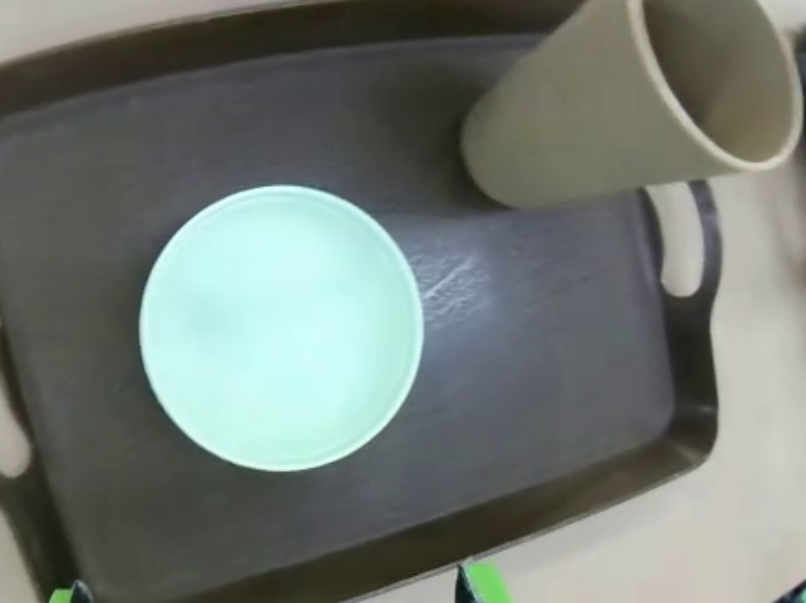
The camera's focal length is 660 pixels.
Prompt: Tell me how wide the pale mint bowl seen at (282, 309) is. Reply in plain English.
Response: It's about 11.6 cm across.

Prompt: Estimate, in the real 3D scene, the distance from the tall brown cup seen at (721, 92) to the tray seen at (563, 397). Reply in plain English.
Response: Estimated: 18.7 cm.

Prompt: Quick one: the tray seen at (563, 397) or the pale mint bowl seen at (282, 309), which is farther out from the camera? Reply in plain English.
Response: The tray is further away.

